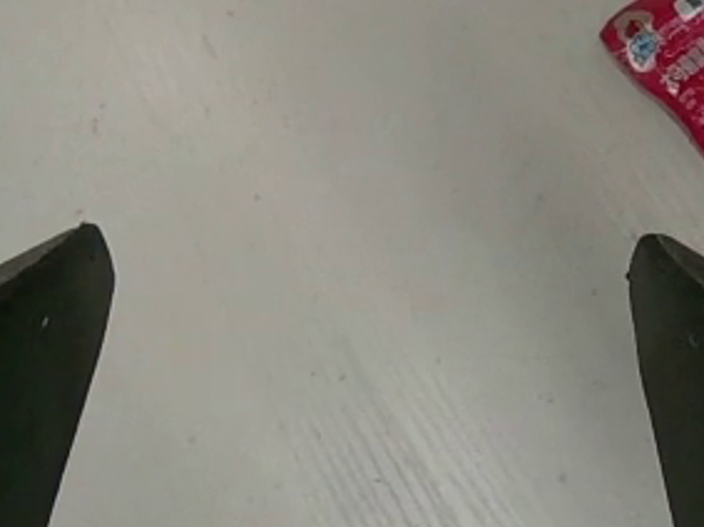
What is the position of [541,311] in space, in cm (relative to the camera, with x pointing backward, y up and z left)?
(-31.4, -1.5, -6.1)

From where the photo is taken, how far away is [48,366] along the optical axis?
132 mm

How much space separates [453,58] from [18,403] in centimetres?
23.8

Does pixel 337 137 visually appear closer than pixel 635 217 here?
No

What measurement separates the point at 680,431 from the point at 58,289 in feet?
0.27

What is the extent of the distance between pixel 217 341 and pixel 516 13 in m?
0.15

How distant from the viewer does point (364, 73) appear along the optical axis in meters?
0.34

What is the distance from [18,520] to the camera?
0.12 meters

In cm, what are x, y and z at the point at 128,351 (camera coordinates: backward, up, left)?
(-36.0, -3.1, 8.0)

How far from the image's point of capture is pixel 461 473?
0.32 meters

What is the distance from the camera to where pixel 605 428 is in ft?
1.00

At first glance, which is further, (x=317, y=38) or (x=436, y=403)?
(x=317, y=38)

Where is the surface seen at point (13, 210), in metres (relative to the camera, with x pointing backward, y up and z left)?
(-0.382, 0.021, 0.130)

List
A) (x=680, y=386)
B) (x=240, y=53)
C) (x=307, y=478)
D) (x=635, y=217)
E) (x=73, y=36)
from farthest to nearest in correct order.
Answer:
(x=73, y=36) > (x=240, y=53) > (x=307, y=478) > (x=635, y=217) > (x=680, y=386)

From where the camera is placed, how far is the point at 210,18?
1.190 feet

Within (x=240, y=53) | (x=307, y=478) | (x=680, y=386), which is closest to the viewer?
(x=680, y=386)

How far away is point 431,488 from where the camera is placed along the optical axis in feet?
1.05

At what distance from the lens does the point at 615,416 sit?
304 mm

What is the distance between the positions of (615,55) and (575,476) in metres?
0.14

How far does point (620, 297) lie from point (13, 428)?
0.733 feet

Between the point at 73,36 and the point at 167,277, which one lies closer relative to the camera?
the point at 167,277

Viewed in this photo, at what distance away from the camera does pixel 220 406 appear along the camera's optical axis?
1.137 ft

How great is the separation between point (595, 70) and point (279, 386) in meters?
0.15
